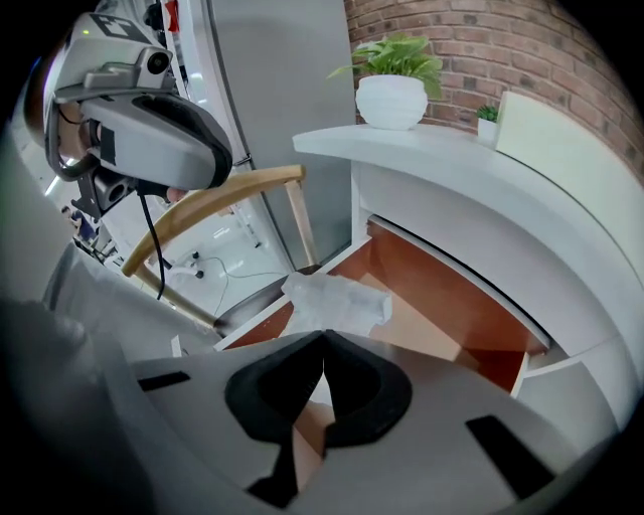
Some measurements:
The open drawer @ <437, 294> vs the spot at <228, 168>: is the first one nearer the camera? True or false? False
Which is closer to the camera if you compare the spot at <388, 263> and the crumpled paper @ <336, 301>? crumpled paper @ <336, 301>
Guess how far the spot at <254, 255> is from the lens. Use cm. 106.2
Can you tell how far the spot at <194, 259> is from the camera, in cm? 111.1
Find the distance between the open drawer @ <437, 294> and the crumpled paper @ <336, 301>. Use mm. 156
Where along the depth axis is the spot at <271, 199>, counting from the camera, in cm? 50.7
